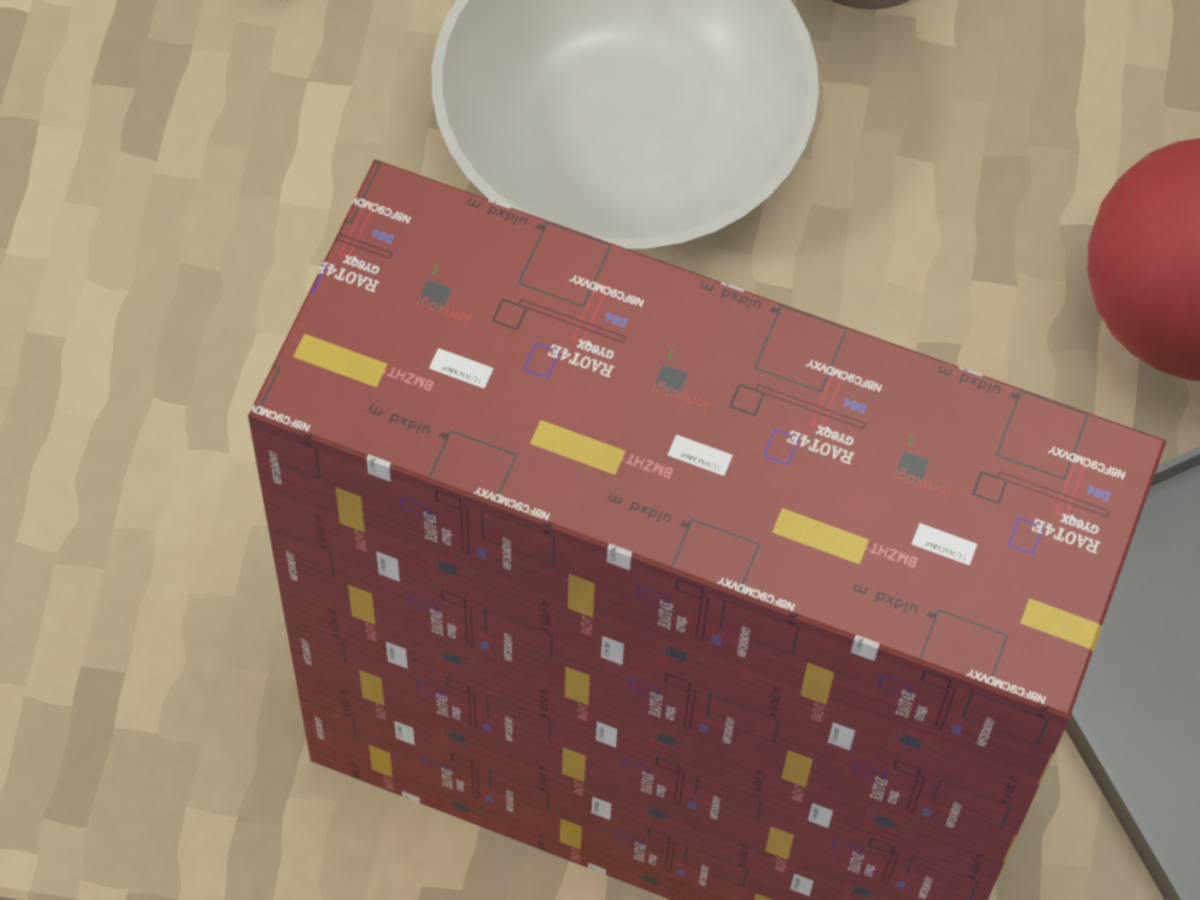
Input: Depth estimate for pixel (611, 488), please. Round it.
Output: ~62 cm
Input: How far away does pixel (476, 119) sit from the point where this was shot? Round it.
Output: ~89 cm
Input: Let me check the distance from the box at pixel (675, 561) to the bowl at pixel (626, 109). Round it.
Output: ~31 cm
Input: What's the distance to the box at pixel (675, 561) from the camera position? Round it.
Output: ~62 cm
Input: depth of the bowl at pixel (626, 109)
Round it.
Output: ~90 cm
